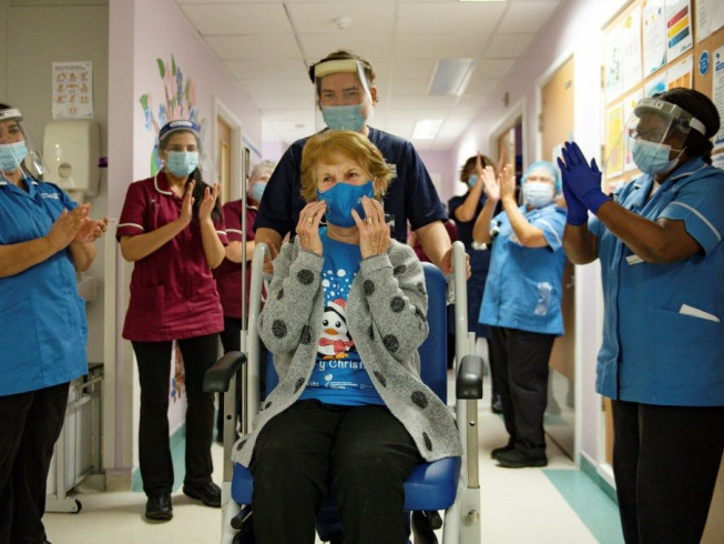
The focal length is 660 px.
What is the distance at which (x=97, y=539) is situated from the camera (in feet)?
7.88

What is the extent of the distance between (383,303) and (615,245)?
835 mm

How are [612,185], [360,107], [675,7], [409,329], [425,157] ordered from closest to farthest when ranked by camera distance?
1. [409,329]
2. [360,107]
3. [675,7]
4. [612,185]
5. [425,157]

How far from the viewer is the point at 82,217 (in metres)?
2.00

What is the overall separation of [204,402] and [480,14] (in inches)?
114

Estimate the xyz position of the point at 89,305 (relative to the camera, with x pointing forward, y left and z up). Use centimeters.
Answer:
(342, 142, -18)

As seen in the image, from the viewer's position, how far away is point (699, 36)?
7.16 ft

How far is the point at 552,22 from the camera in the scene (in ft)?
13.6

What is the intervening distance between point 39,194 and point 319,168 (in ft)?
3.36

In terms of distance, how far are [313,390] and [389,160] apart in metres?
0.78

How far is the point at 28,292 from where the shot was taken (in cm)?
195

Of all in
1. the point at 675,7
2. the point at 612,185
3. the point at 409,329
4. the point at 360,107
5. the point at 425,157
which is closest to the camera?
the point at 409,329

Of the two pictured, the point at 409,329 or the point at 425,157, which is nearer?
the point at 409,329

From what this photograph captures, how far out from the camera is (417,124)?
26.1 ft

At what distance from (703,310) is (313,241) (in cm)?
102

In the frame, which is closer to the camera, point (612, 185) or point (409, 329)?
point (409, 329)

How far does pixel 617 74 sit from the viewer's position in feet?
9.78

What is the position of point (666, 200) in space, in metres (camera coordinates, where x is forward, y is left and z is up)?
(1.81, -0.82, 0.19)

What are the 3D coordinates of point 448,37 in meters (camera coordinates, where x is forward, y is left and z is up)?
(4.58, -0.59, 1.61)

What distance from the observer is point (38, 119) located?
136 inches

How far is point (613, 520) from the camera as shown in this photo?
2.68m

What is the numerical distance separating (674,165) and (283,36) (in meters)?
3.25

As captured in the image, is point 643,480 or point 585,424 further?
point 585,424
